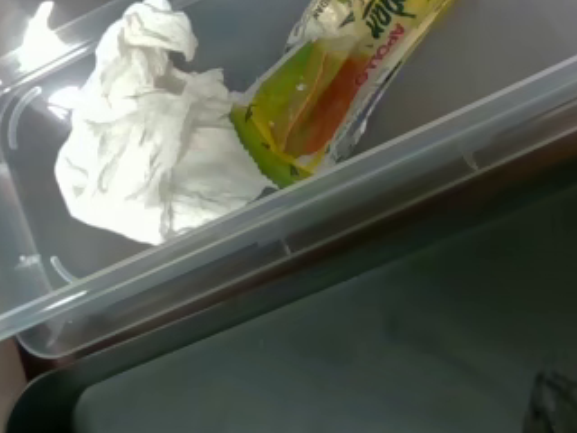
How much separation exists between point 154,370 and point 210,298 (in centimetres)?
3.8

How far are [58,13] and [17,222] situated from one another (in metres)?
0.094

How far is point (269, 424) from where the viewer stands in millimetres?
237

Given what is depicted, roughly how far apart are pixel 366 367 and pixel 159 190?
0.109 meters

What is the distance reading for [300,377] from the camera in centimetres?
24.0

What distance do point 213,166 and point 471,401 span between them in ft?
0.445

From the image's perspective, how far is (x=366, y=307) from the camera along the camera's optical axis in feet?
0.799

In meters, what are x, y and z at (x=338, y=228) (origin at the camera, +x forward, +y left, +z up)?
(0.248, -0.020, -0.005)

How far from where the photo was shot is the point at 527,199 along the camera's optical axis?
0.248 metres

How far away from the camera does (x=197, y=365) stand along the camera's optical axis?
0.241 meters

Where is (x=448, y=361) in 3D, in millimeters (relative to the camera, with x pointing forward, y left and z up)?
(239, -62, -57)

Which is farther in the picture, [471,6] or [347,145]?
[471,6]

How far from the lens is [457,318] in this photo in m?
0.242

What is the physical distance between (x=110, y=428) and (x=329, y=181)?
150 mm

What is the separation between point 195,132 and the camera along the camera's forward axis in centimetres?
22.6

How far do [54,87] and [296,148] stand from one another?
12.1 centimetres

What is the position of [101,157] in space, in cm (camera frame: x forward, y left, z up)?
(22.4, 7.4, 2.3)

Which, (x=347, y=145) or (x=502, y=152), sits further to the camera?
(x=502, y=152)

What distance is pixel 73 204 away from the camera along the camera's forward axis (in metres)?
0.231

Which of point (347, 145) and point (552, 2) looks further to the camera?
point (552, 2)

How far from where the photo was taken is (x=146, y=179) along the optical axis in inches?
8.75
